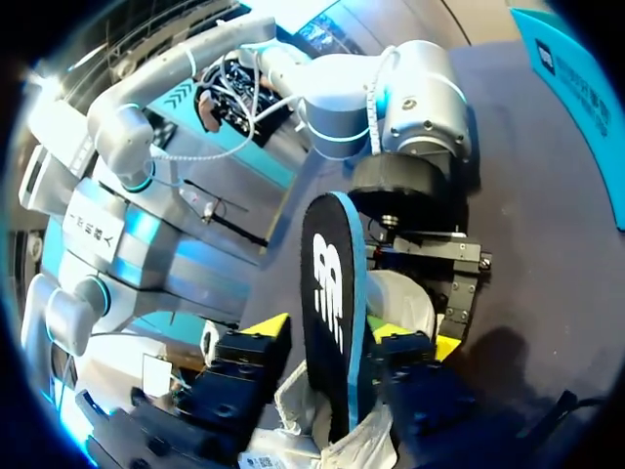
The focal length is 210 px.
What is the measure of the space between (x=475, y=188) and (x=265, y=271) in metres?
0.43

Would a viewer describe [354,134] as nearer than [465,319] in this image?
No

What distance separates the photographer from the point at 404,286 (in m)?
0.13

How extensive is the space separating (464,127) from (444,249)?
121 millimetres

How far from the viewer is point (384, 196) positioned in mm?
117

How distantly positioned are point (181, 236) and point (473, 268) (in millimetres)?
767

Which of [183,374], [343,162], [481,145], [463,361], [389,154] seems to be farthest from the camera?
[183,374]

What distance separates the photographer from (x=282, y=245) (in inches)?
17.20

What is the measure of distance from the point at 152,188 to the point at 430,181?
26.61 inches

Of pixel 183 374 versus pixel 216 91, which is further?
pixel 183 374

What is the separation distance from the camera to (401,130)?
6.31 inches

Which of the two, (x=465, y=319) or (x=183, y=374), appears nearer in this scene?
(x=465, y=319)

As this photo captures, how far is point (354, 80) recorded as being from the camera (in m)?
0.18

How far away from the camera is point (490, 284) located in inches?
5.72

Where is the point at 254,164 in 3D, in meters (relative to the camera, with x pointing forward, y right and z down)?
(2.217, -0.855, -0.896)

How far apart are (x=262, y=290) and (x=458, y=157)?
42.2 cm

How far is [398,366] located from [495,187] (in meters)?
0.22

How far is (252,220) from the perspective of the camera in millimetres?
2298

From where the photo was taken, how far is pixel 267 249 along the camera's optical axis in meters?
0.48

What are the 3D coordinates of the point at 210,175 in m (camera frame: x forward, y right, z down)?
(1.910, -1.268, -0.708)

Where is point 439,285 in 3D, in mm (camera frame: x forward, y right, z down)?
(182, 114, 46)

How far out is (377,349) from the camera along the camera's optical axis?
7.8cm

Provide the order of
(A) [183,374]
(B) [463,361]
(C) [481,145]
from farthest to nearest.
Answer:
1. (A) [183,374]
2. (C) [481,145]
3. (B) [463,361]
